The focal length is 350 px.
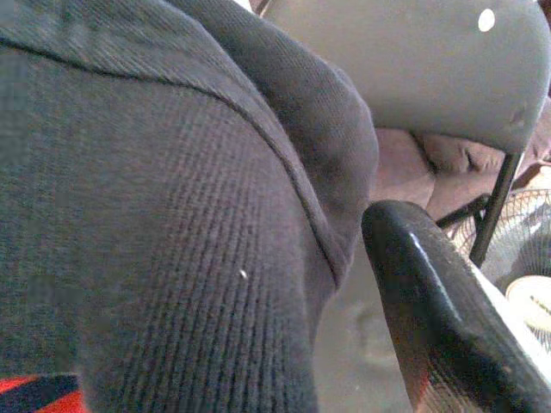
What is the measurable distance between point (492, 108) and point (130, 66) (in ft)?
1.705

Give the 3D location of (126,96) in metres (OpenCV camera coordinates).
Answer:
(-0.028, -0.020, 0.066)

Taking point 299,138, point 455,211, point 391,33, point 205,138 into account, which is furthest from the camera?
point 455,211

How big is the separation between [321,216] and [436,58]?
39.6cm

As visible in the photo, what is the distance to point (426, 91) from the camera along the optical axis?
42.6cm

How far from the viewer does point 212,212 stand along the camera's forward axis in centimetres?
6.1

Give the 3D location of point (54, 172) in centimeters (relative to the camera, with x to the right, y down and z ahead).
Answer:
(-4.2, -0.5, 6.6)

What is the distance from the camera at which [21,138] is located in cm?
6.4

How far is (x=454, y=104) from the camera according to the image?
1.489ft

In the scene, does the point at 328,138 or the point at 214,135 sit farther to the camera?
the point at 328,138

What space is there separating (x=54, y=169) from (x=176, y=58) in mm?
32

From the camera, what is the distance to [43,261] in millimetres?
68

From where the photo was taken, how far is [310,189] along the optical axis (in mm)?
86

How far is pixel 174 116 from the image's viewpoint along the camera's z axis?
0.065 metres

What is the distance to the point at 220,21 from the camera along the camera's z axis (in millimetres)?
89

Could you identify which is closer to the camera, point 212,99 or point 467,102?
point 212,99

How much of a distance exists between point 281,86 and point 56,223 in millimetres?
63

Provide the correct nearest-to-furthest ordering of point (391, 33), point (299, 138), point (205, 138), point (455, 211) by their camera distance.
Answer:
point (205, 138) < point (299, 138) < point (391, 33) < point (455, 211)

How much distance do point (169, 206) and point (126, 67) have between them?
28 mm

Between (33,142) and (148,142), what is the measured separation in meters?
0.022

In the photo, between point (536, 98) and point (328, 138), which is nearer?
point (328, 138)

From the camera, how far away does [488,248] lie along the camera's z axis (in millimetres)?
591

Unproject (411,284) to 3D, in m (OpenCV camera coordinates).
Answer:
(0.027, 0.017, 0.070)
